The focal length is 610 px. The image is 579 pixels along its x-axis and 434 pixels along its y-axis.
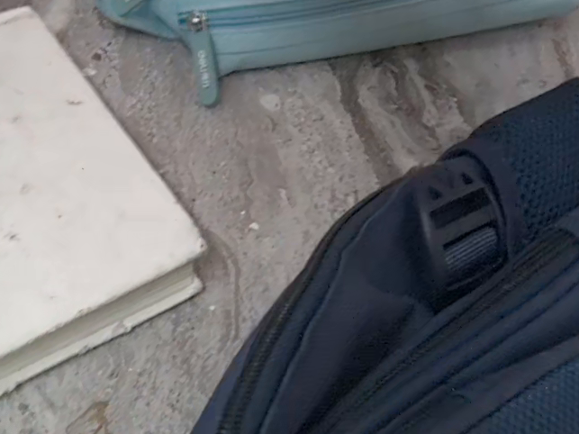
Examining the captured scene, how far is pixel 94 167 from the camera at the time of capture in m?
0.23

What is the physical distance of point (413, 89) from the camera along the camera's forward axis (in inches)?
12.90

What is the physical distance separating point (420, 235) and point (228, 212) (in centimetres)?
8.9

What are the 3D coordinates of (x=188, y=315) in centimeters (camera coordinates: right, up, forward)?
(-3.9, -3.5, 22.1)

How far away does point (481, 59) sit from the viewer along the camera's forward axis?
0.35 metres

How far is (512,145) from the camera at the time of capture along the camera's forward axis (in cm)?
22.8

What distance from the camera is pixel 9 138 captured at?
229 millimetres

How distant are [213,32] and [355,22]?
0.07 meters

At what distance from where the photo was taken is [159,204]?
224 millimetres

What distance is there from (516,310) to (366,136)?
144mm

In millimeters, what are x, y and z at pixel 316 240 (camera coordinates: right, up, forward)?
(9, -11, 255)

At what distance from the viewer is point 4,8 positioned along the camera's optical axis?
300 millimetres

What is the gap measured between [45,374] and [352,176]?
6.11 inches

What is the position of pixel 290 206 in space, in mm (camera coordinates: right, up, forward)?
(-2, 2, 265)

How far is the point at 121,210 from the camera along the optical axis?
219mm

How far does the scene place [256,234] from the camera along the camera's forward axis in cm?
25.1
